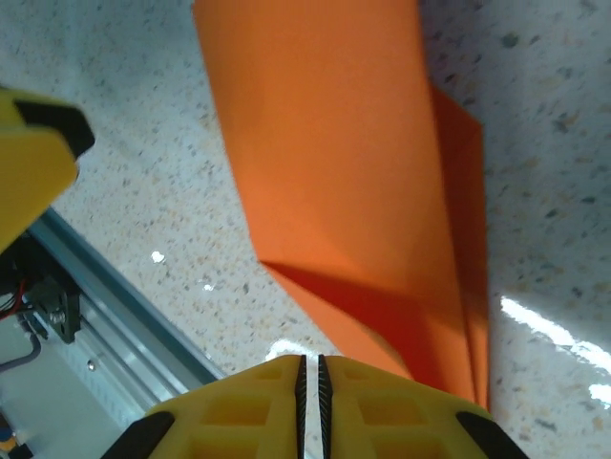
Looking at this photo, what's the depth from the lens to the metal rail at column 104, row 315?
Its depth is about 287 mm.
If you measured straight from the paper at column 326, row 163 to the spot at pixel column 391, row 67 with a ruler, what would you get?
35 mm
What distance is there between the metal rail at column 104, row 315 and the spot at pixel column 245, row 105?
Around 231 mm, point to point.
